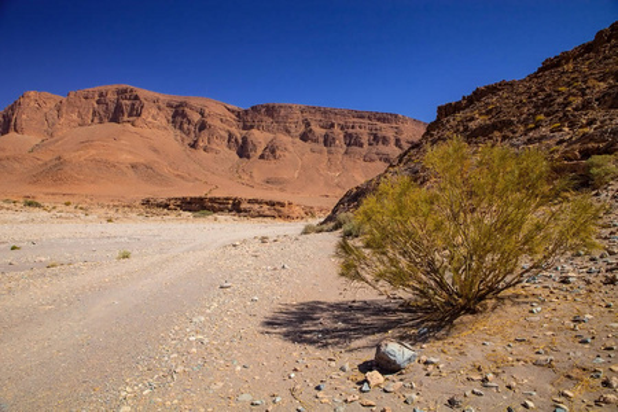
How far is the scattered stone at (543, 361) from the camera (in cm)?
333.8
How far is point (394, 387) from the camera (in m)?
3.439
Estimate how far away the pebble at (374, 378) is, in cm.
358.8
